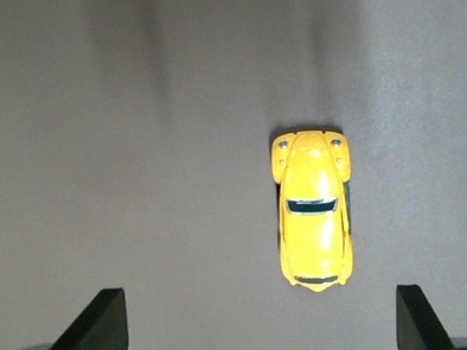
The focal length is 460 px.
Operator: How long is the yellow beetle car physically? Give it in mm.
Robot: The length of the yellow beetle car is about 90 mm.
